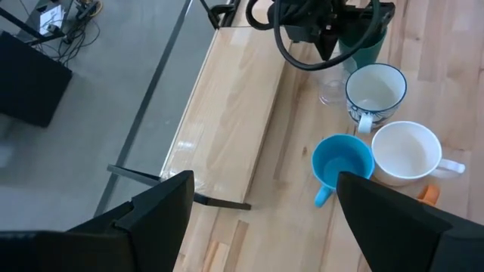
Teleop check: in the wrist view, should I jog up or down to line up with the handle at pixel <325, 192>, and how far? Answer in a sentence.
The TCP, moving up or down in the tool frame to center on the handle at pixel <325, 192>, needs to go 14.6 centimeters down.
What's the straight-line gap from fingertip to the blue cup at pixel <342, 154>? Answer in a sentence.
The distance from the fingertips to the blue cup at pixel <342, 154> is 36.2 centimeters.
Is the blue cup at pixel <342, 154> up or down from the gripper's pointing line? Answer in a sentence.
For pointing at the blue cup at pixel <342, 154>, the required vertical shift in the gripper frame is down.
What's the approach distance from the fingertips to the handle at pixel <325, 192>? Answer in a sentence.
The handle at pixel <325, 192> lies ahead of the gripper tips, along the gripper axis, by 22.1 centimeters.
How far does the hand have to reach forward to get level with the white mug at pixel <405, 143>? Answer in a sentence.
The forward offset of the white mug at pixel <405, 143> from the gripper's fingertips along the tool axis is 23.8 centimeters.
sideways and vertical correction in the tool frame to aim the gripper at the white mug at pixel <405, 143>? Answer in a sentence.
Aligning the claw with the white mug at pixel <405, 143> in the gripper's own frame takes 22.7 centimeters to the right and 7.5 centimeters down.
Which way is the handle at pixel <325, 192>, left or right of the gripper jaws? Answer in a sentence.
To line up with the handle at pixel <325, 192>, the gripper must shift right.
